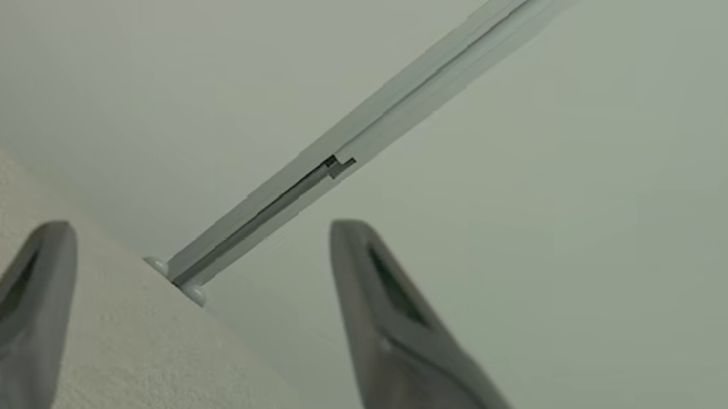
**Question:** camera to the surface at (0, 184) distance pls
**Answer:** about 14.4 inches

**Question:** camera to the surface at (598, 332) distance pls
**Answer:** about 39.9 inches

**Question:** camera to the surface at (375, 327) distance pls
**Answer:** about 3.4 inches

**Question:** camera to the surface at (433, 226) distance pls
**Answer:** about 33.9 inches

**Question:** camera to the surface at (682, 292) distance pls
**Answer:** about 39.9 inches

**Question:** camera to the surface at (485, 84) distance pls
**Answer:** about 30.9 inches

